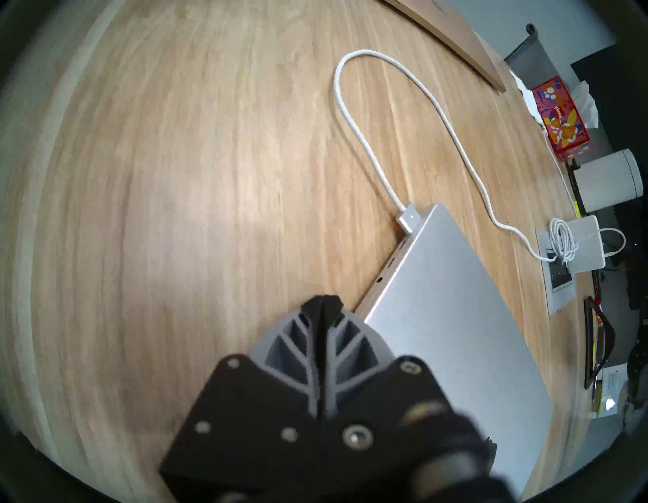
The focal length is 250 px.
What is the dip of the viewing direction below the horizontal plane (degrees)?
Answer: 58
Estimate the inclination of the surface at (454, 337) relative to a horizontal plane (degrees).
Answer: 3
